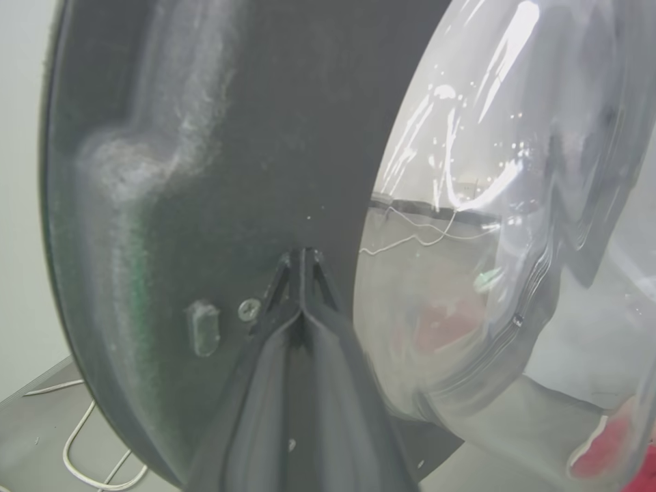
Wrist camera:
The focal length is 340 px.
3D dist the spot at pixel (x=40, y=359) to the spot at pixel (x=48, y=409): 11.4 centimeters
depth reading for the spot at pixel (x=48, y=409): 65.4 centimeters
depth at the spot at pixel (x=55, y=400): 67.2 centimeters
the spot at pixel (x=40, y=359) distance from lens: 63.2 centimeters
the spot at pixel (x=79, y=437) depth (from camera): 60.3 centimeters
